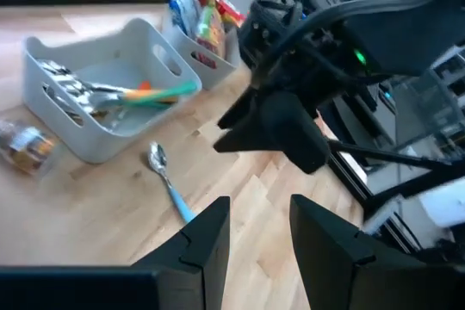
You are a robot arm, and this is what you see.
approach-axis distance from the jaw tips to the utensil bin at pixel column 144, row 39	14.8 inches
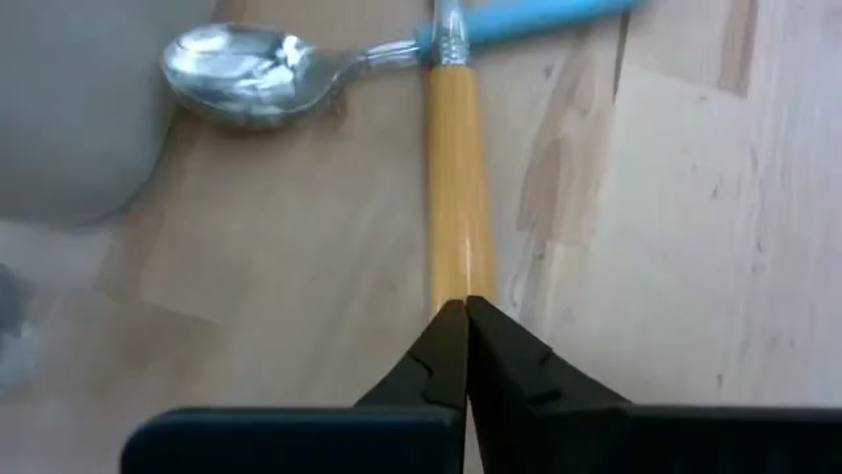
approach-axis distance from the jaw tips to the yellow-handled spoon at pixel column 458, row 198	0.4 inches
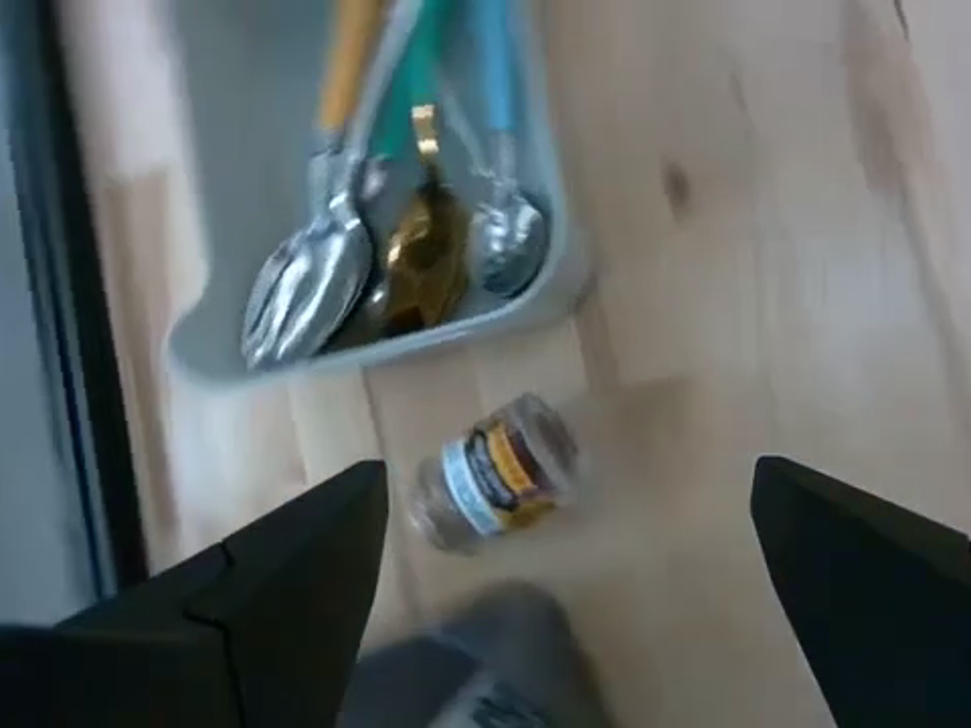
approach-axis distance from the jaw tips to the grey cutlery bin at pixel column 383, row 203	6.4 inches
